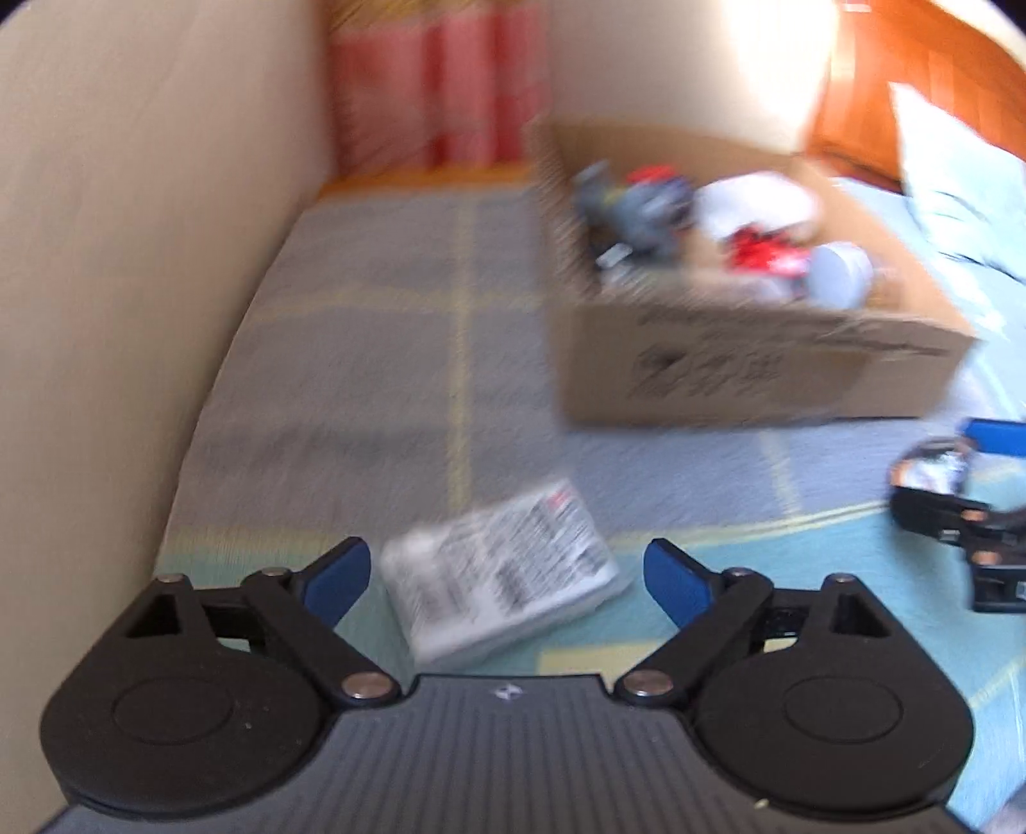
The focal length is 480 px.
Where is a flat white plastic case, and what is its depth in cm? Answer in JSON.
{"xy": [513, 604], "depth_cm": 16.7}
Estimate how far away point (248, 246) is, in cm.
28.3
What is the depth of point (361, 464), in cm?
20.3
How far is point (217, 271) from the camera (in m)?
0.246
